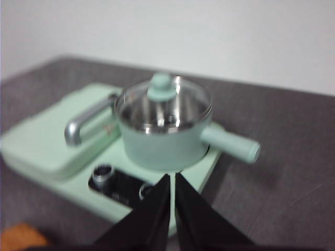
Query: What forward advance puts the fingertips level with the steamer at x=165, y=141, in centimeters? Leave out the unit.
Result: 19.9
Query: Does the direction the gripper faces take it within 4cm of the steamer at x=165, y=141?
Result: no
